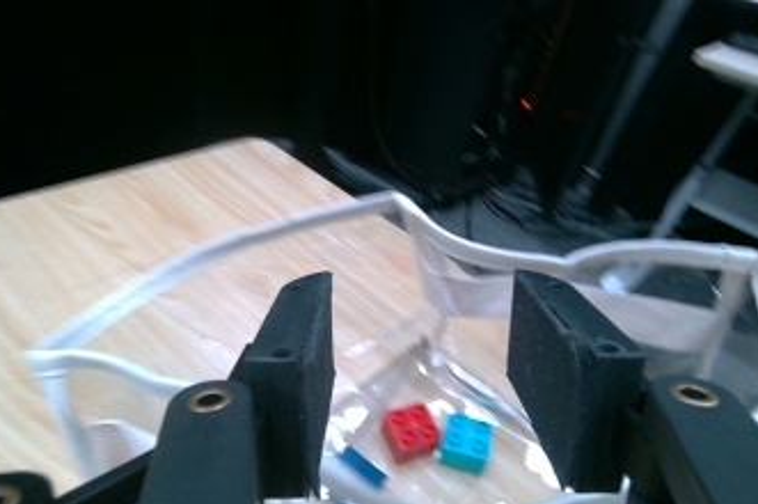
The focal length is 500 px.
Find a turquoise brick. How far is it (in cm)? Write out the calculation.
Position in the image: (468, 443)
Opposite edges: (457, 469), (474, 419)
Span in the image = √((474 − 457)² + (469 − 419)²) = 53 px
Real span ≈ 3.5 cm
Distance from the camera = focal length × real span ÷ span in the image = 500 × 3.5 ÷ 53 = 33.0 cm
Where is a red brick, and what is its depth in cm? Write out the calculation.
Position in the image: (413, 434)
Opposite edges: (402, 405), (419, 457)
Span in the image = √((419 − 402)² + (457 − 405)²) = 55 px
Real span ≈ 3.6 cm
Distance from the camera = focal length × real span ÷ span in the image = 500 × 3.6 ÷ 55 = 32.7 cm
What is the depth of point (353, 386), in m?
0.379
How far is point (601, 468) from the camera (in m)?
0.075
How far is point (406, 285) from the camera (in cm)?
48.3
